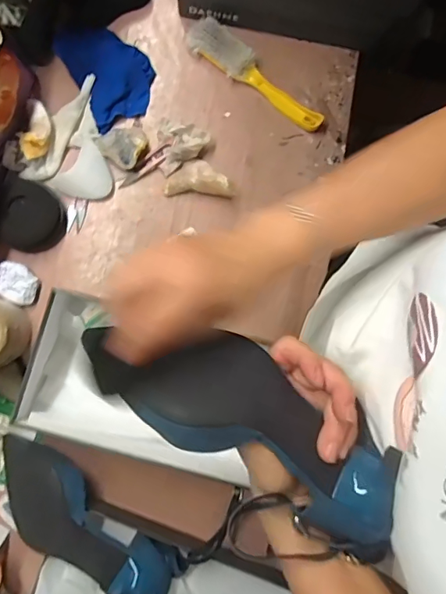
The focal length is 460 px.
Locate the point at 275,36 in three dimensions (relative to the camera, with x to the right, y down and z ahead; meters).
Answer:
(0.077, -0.391, 0.631)

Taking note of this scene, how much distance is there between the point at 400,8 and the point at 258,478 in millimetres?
554

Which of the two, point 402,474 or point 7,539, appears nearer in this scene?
point 402,474

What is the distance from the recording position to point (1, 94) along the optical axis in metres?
0.54

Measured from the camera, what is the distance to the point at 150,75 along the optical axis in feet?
2.06

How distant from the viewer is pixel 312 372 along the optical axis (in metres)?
0.35

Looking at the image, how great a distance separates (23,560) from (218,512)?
0.810 feet

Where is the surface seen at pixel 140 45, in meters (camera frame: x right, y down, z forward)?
(-0.123, -0.380, 0.635)

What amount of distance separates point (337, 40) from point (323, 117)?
122 millimetres

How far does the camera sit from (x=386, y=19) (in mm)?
557

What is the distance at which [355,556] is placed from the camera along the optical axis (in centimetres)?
37.1

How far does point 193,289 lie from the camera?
296mm

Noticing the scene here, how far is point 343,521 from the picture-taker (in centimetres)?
35.3

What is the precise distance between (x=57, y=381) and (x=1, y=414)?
3.23 inches

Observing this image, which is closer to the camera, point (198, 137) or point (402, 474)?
point (402, 474)

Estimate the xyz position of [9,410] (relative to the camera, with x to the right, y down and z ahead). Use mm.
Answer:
(-273, 134, 616)

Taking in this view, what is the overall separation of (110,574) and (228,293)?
1.419ft

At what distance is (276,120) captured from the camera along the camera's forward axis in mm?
635

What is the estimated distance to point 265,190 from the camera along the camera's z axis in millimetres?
636

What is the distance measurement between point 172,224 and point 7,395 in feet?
1.00
